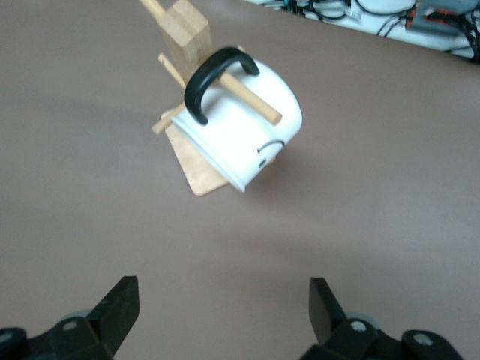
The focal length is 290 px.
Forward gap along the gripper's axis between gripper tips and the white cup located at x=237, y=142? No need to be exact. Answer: The gripper's remaining advance to be level with the white cup located at x=237, y=142 is 8cm.
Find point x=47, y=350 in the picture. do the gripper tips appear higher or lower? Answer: The gripper tips are higher in the picture.
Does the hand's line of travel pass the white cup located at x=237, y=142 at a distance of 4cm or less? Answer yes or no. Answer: No.
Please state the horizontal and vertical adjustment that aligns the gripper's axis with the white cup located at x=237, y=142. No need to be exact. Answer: In the gripper's own frame, pointing the fingers straight at the white cup located at x=237, y=142 calls for a shift of 1cm right and 9cm up.
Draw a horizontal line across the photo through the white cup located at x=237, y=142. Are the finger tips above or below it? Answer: In the photo, the finger tips are below the white cup located at x=237, y=142.
